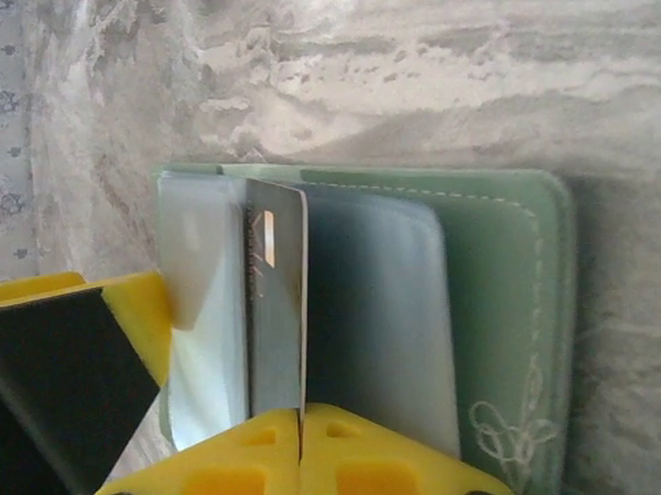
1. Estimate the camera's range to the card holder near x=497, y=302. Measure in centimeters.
The card holder near x=497, y=302 sits about 7.6cm away.
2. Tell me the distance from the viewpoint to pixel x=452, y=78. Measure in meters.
It's roughly 0.084m from the lens.
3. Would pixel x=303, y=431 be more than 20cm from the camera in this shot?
no
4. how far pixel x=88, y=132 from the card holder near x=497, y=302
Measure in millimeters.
Looks like 289mm.
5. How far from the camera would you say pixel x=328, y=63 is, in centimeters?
It's about 10.9cm away.
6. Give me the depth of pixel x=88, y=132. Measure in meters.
Pixel x=88, y=132 sits about 0.301m away.
